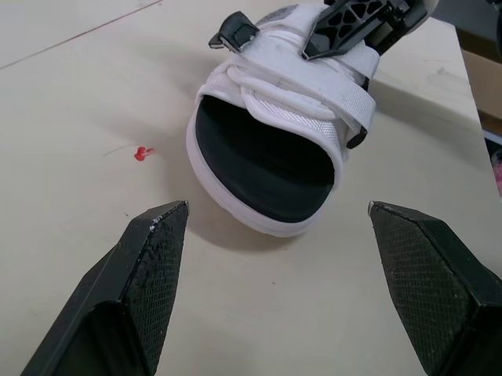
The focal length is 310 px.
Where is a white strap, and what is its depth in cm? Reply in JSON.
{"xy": [267, 54], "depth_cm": 17.4}
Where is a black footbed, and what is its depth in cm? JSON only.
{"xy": [271, 168], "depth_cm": 17.7}
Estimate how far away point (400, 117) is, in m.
0.305
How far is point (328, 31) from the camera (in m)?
0.188
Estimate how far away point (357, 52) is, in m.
0.193
